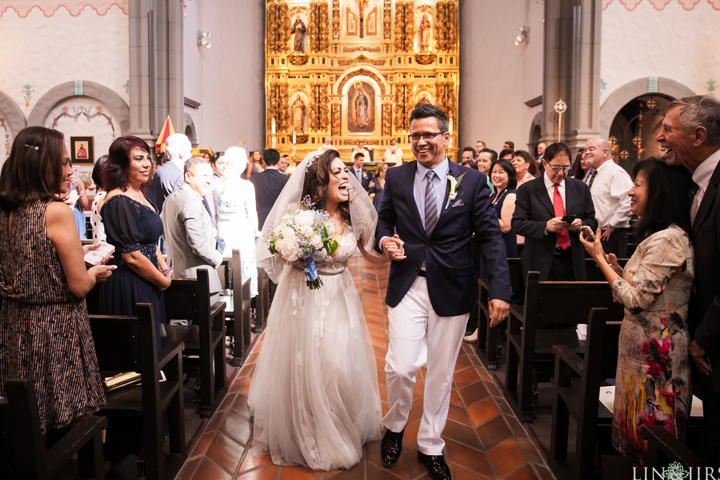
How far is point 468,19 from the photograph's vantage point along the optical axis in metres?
15.5

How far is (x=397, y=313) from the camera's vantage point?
274 centimetres

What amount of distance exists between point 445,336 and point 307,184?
3.98 ft

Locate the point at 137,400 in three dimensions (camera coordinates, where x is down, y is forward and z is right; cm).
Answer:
(81, 262, -113)

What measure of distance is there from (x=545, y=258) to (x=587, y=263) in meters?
0.60

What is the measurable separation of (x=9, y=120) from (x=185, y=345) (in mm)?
8701

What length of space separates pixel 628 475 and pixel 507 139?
10.9m

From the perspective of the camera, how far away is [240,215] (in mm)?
5217

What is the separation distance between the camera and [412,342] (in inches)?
107

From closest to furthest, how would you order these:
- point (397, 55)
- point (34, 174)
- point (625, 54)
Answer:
point (34, 174) < point (625, 54) < point (397, 55)

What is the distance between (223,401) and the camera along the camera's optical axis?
3.70 meters

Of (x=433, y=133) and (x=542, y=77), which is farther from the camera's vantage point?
(x=542, y=77)

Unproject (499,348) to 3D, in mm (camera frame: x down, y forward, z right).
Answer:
(932, 4433, 1195)

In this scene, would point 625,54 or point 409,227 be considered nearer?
point 409,227

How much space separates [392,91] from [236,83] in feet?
15.0

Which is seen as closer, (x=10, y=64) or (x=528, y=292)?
(x=528, y=292)

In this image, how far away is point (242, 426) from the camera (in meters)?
3.34

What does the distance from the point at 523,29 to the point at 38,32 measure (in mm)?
9798

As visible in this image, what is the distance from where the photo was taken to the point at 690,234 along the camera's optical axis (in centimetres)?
209

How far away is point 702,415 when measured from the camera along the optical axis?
2.41m

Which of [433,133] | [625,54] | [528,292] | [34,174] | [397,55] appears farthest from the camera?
[397,55]

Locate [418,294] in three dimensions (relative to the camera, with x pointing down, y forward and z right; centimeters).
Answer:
(29, 272, 31)

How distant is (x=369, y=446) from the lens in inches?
120
